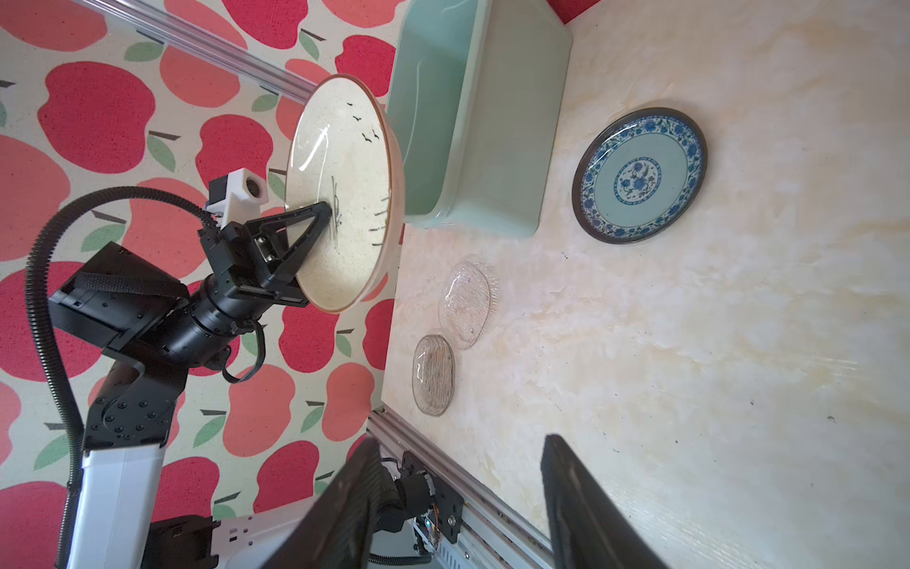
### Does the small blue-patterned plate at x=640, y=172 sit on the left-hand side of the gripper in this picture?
no

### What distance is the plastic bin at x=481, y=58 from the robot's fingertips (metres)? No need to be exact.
0.38 metres

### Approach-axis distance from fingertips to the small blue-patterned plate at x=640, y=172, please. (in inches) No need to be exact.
13 inches

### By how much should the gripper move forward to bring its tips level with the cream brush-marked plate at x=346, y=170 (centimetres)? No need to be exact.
24 centimetres

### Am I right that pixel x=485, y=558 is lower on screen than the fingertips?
yes

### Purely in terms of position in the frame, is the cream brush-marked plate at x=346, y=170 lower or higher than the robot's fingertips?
higher

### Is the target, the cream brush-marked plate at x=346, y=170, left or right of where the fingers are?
left

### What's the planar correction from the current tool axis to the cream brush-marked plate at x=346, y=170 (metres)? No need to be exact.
left by 0.10 metres / up by 0.03 metres

